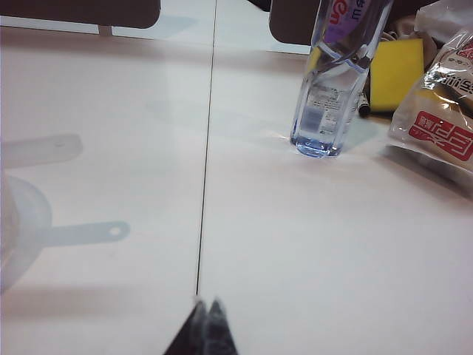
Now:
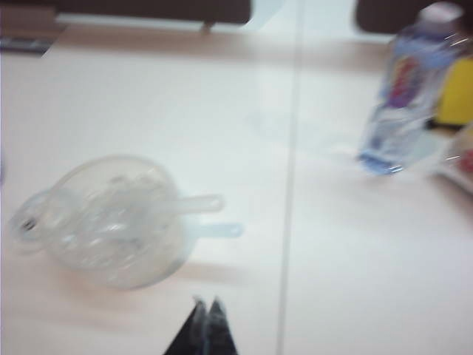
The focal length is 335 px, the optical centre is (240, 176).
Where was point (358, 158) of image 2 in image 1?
[289, 142]
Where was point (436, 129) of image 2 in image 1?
[369, 117]
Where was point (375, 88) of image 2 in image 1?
[298, 85]
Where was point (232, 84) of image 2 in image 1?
[132, 77]
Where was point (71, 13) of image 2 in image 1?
out of view
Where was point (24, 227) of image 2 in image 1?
out of view
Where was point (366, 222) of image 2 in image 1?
[308, 206]
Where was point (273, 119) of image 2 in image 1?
[183, 107]
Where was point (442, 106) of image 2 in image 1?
[371, 94]
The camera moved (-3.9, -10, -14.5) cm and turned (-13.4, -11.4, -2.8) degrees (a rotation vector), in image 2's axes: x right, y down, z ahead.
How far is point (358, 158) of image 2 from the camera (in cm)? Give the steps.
Match in image 1: (289, 142)
Lens distortion: small
With the camera's turn undone = (289, 142) rotated by (13.4, 11.4, 2.8) degrees = (369, 60)
Disparity in y = 60 - 158 = -98 px
Pixels from centre = 60 - 176 = -116 px
Depth = (focal length * move down - pixels from centre * move ahead) / disparity = (335 * (-10) - (-116) * (-14.5)) / (-98) = (-3350 - 1682) / (-98) = -5032 / (-98) = 51.3 cm
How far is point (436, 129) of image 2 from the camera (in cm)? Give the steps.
Match in image 1: (369, 117)
Lens distortion: small
With the camera's turn undone = (369, 117) rotated by (13.4, 11.4, 2.8) degrees = (473, 29)
Disparity in y = 29 - 129 = -100 px
Pixels from centre = 29 - 176 = -147 px
Depth = (focal length * move down - pixels from centre * move ahead) / disparity = (335 * (-10) - (-147) * (-14.5)) / (-100) = (-3350 - 2131.5) / (-100) = -5481.5 / (-100) = 54.8 cm
